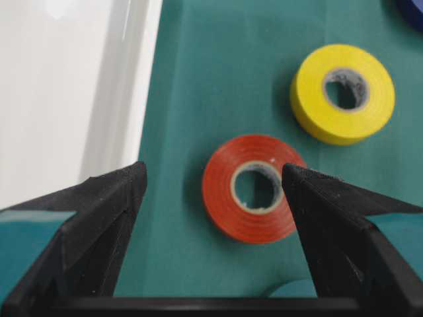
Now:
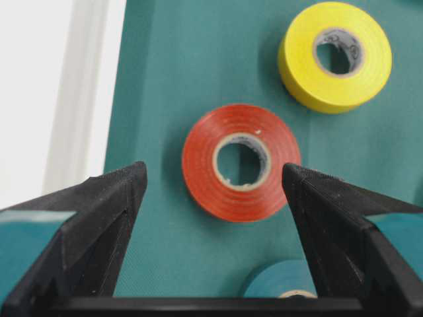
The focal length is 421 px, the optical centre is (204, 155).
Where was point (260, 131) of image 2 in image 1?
[274, 159]
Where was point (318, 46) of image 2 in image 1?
[327, 84]
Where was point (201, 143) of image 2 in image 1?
[220, 169]
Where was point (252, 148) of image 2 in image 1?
[266, 175]
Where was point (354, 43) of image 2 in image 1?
[360, 81]
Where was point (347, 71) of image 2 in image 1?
[353, 107]
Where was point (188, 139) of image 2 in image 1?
[208, 166]
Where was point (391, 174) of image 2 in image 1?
hidden
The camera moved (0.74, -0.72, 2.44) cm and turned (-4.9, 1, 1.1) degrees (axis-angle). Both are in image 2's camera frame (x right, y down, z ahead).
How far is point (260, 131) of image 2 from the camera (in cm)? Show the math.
Same point in image 1: (274, 159)
Lens distortion: small
Corrected for the turn = (274, 159) rotated by (4.9, -1, -1.1) degrees = (266, 122)
Shift in y = 122 - 131 = -9 px, too small to triangulate
Estimated depth ~ 26.2 cm
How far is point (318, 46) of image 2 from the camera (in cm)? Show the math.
Same point in image 1: (327, 84)
Lens distortion: small
Corrected for the turn = (327, 84) rotated by (4.9, -1, -1.1) degrees = (320, 44)
Shift in x = 320 - 318 = 2 px, too small to triangulate
Estimated depth ~ 29.8 cm
